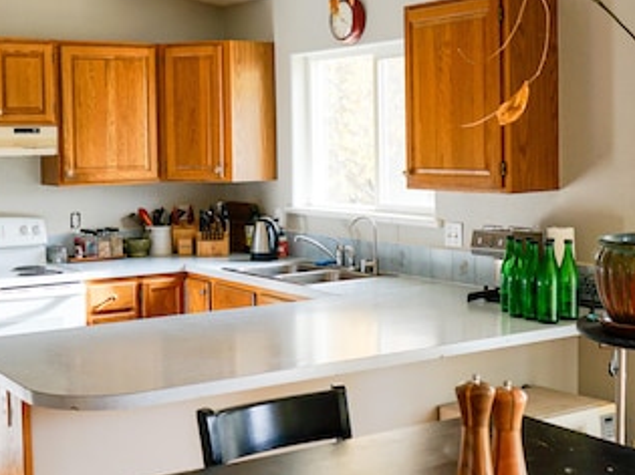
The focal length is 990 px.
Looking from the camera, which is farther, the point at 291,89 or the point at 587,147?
the point at 291,89

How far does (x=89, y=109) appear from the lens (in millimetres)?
5161

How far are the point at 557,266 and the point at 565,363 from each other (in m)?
0.40

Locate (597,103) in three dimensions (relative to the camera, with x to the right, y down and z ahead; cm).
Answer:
(102, -49, 366)

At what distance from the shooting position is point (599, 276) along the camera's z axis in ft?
6.87

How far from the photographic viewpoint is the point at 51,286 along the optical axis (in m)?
4.81

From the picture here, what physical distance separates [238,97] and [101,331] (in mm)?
2319

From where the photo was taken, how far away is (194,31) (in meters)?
5.84

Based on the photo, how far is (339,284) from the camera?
438cm

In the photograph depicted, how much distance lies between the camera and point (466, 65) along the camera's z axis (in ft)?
12.3

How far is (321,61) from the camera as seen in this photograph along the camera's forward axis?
17.2 ft

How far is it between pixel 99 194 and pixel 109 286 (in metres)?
0.83

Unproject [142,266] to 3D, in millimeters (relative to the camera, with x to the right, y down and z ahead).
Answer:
(-931, 154, 5219)

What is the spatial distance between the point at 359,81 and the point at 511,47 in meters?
1.46

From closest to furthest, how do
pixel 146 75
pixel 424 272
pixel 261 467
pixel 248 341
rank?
1. pixel 261 467
2. pixel 248 341
3. pixel 424 272
4. pixel 146 75

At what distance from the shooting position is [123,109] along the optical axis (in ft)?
17.3

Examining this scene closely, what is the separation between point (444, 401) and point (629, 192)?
1.01m

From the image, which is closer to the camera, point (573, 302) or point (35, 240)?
point (573, 302)

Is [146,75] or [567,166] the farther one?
[146,75]

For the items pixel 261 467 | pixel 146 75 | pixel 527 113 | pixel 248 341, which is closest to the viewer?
pixel 261 467

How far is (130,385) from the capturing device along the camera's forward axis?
2539 mm

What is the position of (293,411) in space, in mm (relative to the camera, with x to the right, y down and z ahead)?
(-55, 390, 2237)

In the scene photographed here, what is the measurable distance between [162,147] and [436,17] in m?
2.07
